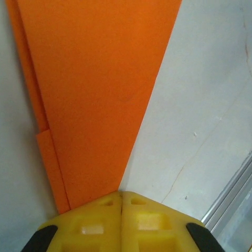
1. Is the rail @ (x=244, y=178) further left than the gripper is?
No.
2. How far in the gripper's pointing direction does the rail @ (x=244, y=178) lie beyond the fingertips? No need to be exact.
11 cm.
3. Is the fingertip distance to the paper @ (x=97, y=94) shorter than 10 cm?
Yes.
